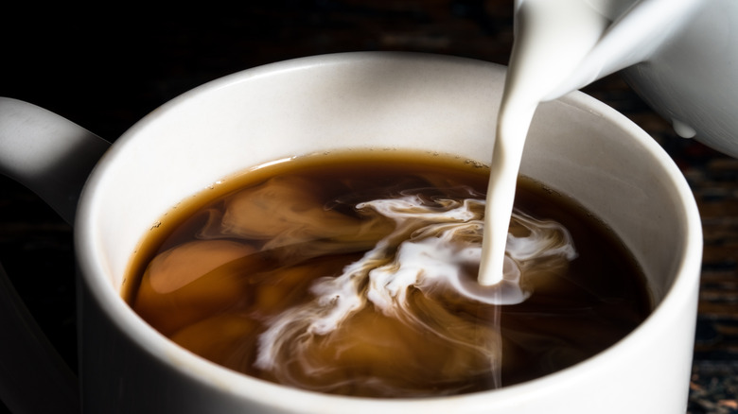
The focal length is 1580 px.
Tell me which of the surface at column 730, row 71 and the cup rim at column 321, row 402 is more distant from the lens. surface at column 730, row 71
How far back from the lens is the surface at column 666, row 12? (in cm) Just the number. 22.3
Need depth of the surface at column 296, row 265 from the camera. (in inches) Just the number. 10.5
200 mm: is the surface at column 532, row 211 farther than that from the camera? yes
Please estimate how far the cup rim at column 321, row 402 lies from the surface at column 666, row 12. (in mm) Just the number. 76
